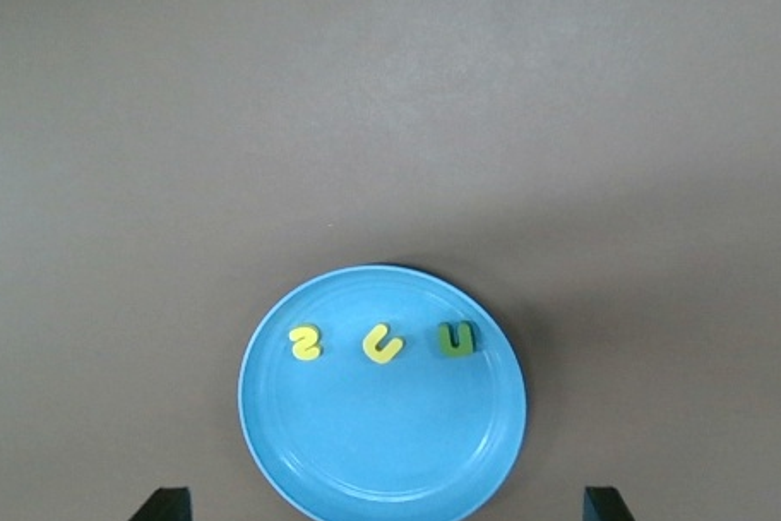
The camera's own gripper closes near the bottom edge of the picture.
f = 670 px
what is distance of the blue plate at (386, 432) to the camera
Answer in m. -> ~0.476 m
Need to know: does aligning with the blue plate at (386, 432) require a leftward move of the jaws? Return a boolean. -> True
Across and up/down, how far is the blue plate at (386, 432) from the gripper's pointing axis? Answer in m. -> Left by 0.023 m, then down by 0.095 m
